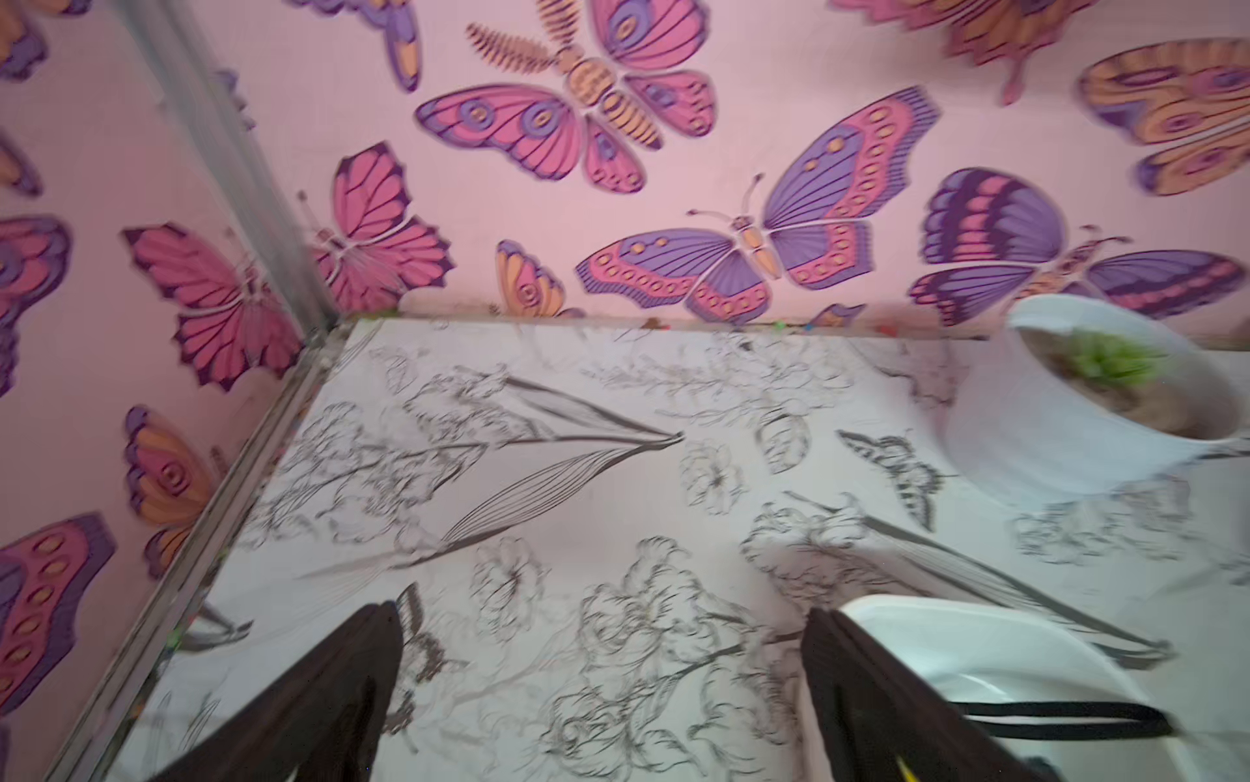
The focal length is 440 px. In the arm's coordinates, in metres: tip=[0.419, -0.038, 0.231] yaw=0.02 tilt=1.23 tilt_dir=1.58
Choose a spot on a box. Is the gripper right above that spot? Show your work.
Box: pixel (947, 650)
Spot straight below the gripper: (597, 753)
Offset right in the image ~ 0.204 m
Offset up in the image ~ 0.042 m
Image right, in the arm's axes = (cos(yaw), sin(yaw)) = (cos(0.02), sin(0.02)) = (1.000, 0.020)
Image up, in the arm's axes = (-sin(yaw), cos(yaw)) = (-0.020, 1.000)
Move = offset right * image right + offset up * image up = 0.204 * (1.000, 0.020) + 0.042 * (-0.020, 1.000) = (0.203, 0.046) m
Goal = tip + move = (0.419, -0.038) + (0.203, 0.046) = (0.622, 0.008) m
Length of the move = sqrt(0.203**2 + 0.046**2) = 0.208 m
Lined up (within 0.02 m)? 0.208 >= 0.02, so no
